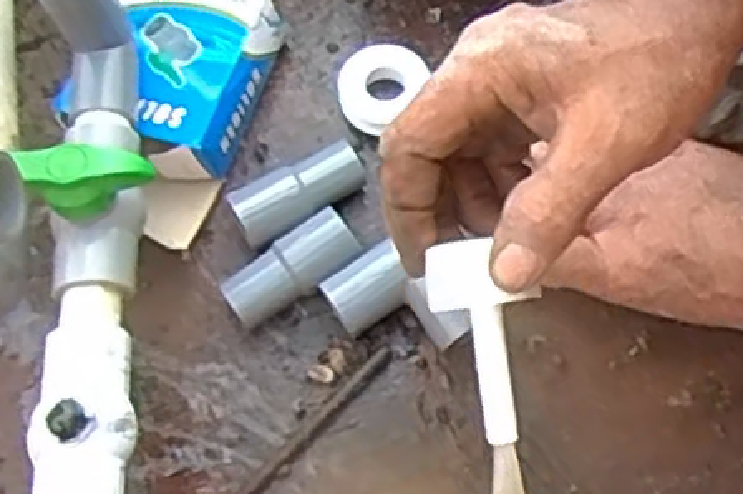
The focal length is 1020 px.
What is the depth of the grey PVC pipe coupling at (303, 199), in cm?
56.1
